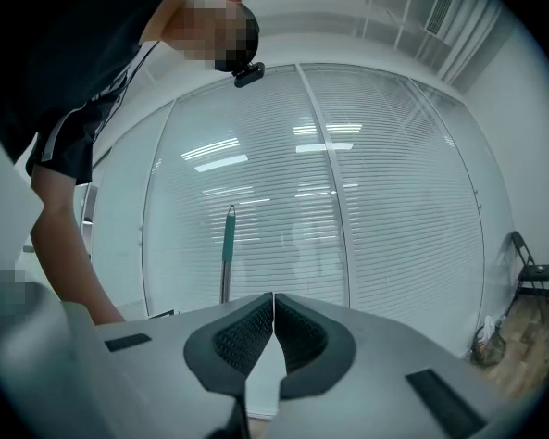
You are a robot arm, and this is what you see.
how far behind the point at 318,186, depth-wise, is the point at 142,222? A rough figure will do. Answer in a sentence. The additional distance from the camera to the point at 142,222, beyond the point at 318,186, is 10 cm.
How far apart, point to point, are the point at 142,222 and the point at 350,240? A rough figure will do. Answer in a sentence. The distance of the point at 142,222 from the point at 350,240 is about 107 cm.
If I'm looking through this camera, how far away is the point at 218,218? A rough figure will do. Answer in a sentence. Measured from the camera, the point at 218,218 is 57 cm away.
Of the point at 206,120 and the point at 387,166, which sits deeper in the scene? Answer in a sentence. Of the point at 206,120 and the point at 387,166, the one farther from the camera is the point at 206,120.
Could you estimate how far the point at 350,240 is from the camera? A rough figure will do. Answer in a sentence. The point at 350,240 sits 48 cm from the camera.
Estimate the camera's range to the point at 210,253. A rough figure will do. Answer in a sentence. In camera coordinates, the point at 210,253 has a depth of 55 cm.
